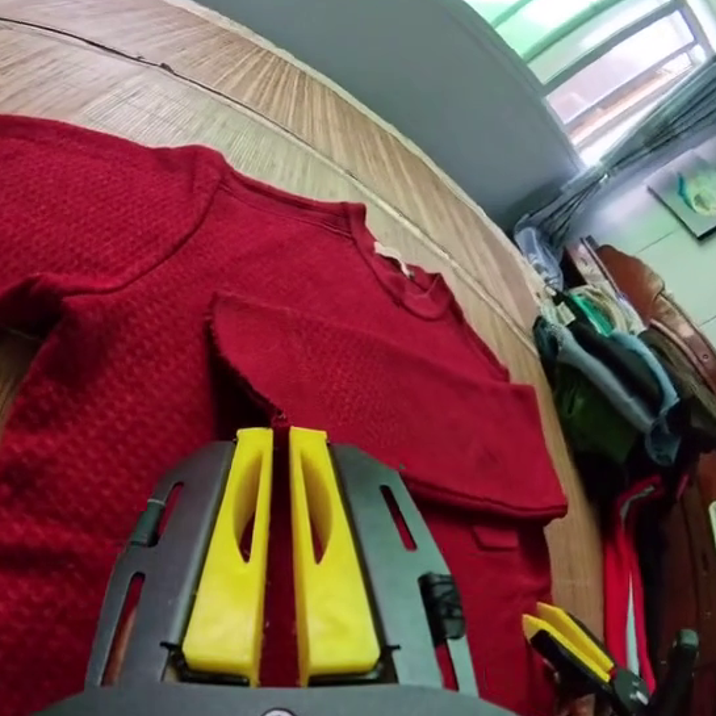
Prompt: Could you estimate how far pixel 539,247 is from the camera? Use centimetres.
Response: about 188.0 cm

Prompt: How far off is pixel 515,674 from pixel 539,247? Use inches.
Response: about 78.8 in

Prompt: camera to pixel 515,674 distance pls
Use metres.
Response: about 0.274 m

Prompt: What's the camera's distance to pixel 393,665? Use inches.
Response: about 2.1 in

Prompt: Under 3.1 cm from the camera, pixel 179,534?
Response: no

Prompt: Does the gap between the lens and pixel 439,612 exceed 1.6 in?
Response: yes

